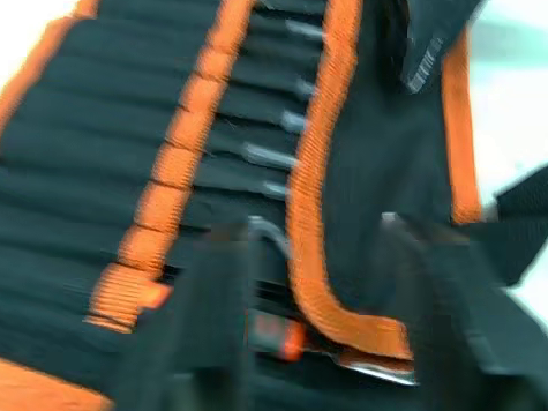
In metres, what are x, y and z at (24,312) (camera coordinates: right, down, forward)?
(-0.065, 0.028, 0.121)

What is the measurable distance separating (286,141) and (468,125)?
0.069m

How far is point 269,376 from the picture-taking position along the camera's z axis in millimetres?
118

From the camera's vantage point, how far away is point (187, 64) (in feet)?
0.563

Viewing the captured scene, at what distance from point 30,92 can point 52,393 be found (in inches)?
3.99

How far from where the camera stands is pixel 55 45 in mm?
169

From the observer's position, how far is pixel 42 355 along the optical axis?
11.6 cm

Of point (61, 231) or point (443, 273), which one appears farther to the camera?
point (61, 231)

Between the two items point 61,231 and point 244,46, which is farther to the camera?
point 244,46

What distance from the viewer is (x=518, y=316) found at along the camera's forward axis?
6.3 cm

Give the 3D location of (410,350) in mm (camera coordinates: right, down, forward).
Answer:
(25, 26, 82)

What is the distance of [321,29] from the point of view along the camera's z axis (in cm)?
18.6

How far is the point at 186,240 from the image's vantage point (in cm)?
13.6

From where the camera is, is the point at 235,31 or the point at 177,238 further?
the point at 235,31

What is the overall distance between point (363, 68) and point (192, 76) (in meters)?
0.067

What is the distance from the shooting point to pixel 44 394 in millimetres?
111

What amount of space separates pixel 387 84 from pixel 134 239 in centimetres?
11.0

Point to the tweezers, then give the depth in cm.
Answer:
(295,121), 16.1 cm
